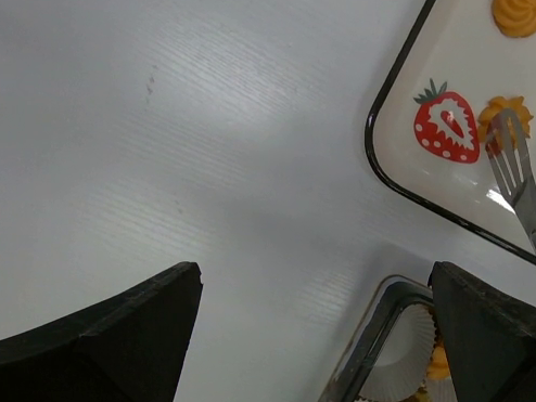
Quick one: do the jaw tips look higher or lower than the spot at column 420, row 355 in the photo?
Higher
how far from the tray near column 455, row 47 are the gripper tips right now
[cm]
About 22.9 centimetres
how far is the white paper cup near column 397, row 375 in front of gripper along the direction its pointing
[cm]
About 3.8 centimetres
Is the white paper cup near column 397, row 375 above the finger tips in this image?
No
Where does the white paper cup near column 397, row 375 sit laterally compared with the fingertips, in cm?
Right: 5.9 centimetres
